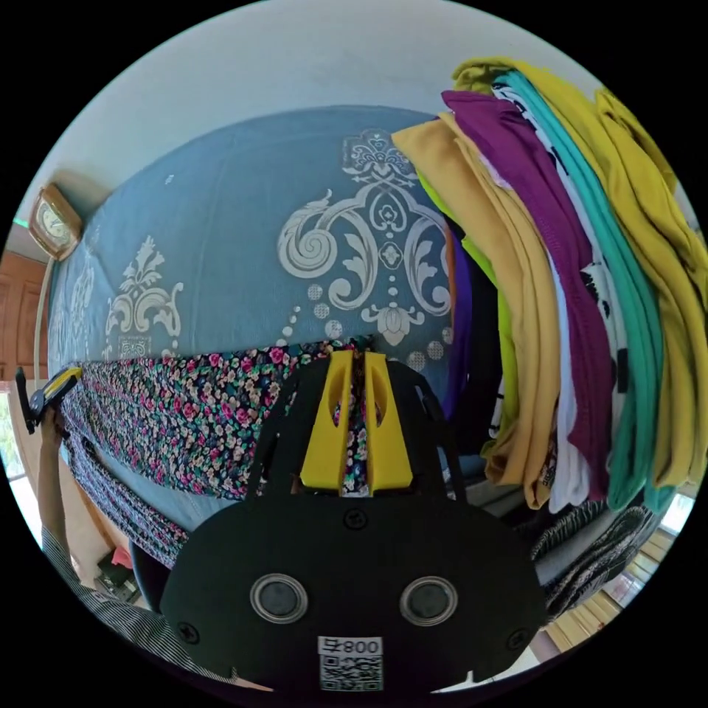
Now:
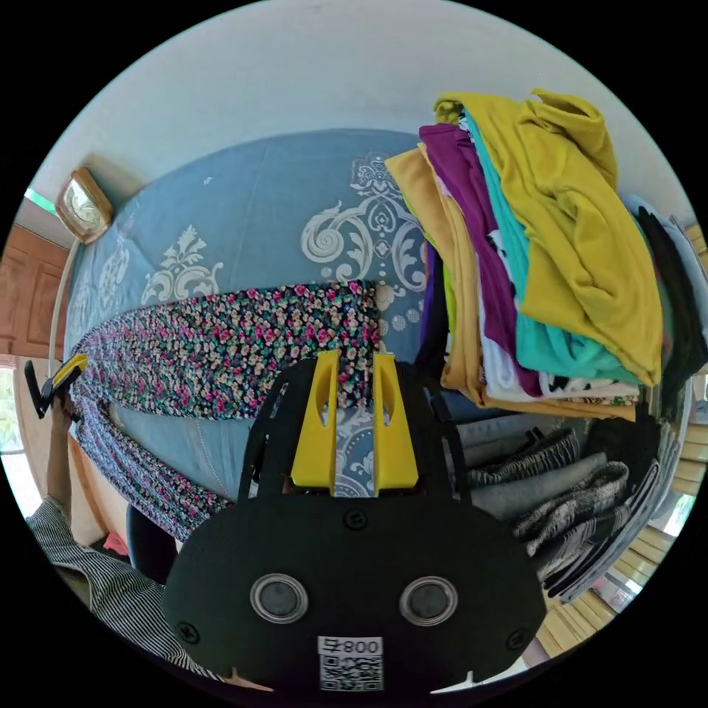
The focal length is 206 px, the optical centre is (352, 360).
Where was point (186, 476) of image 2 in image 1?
[181, 526]
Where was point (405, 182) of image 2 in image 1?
[430, 162]
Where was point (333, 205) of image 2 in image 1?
[321, 196]
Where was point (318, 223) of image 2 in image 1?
[301, 221]
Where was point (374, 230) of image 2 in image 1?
[378, 229]
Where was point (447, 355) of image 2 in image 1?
[493, 429]
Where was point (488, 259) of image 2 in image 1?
[585, 313]
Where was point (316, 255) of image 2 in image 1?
[299, 268]
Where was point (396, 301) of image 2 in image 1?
[412, 331]
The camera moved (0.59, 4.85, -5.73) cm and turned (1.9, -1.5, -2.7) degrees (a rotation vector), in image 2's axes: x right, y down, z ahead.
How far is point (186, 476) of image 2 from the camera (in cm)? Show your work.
In image 1: (181, 526)
Lens distortion: too large to triangulate
Depth by eye ≈ 21.9 cm
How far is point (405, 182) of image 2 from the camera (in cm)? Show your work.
In image 1: (430, 162)
Lens distortion: too large to triangulate
Depth by eye ≈ 15.1 cm
